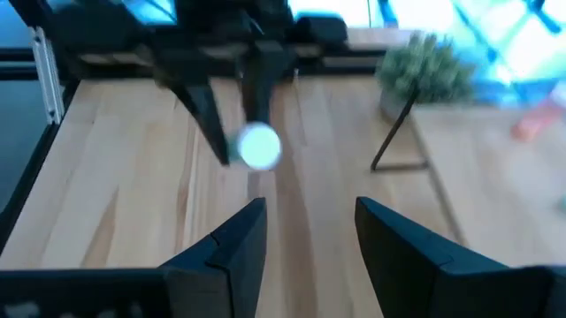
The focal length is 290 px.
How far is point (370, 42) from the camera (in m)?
0.66
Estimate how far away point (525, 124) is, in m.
0.33
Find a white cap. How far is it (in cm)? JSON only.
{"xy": [258, 142], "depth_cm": 15.4}
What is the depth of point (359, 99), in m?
0.56
